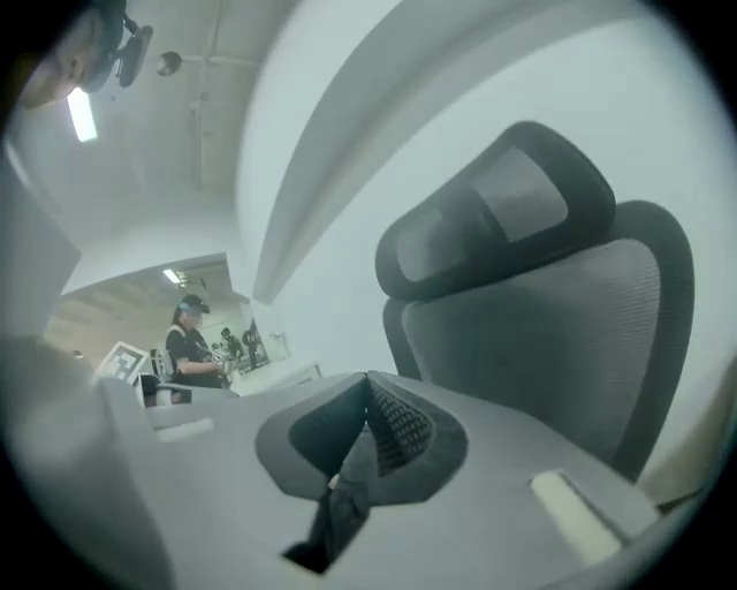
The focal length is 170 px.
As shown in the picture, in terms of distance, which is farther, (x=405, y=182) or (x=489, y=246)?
(x=405, y=182)

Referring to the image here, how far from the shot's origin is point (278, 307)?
1.47 m

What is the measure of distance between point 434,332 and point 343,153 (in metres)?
0.65

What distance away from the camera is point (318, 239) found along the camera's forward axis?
0.78 meters

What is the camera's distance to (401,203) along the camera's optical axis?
43.2cm

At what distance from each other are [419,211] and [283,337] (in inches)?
62.38

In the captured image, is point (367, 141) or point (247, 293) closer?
point (367, 141)

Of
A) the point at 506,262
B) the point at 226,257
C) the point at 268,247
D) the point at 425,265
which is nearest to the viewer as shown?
the point at 506,262

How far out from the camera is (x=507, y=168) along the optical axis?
20.4cm

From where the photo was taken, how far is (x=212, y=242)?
174.5 centimetres

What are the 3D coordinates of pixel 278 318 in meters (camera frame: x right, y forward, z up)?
(-0.864, 1.526, -0.246)

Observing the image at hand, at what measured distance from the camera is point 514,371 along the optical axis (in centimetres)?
25.9

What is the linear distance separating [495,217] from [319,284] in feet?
2.52

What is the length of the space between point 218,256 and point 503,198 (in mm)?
2743

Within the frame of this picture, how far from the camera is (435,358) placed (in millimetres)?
382

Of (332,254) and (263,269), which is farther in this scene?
(263,269)

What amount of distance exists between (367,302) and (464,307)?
1.143ft

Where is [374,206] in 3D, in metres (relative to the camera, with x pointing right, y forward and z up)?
(0.016, 0.500, 0.263)

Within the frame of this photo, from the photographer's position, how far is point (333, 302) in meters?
0.78

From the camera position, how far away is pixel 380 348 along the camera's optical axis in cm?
60.5

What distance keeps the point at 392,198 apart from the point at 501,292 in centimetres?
36.2

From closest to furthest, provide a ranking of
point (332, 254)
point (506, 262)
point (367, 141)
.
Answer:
point (506, 262), point (367, 141), point (332, 254)

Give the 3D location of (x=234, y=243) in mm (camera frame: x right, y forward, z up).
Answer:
(-1797, 1930, 651)
